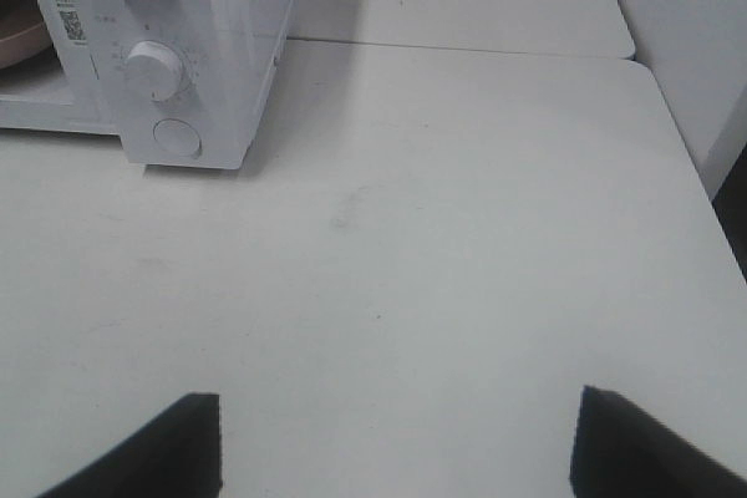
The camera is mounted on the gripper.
Input: To center the gripper on the white microwave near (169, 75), go left or right? Reply in plain English.
Output: My answer: left.
Input: Is the gripper going to be short of the white microwave even after moving 22cm in the direction it points? (Y/N)
Output: Y
Input: Homework: in the wrist camera image, how far above or below the gripper axis is the white microwave? Reply in plain English.
Output: That's 4.7cm up, gripper frame.
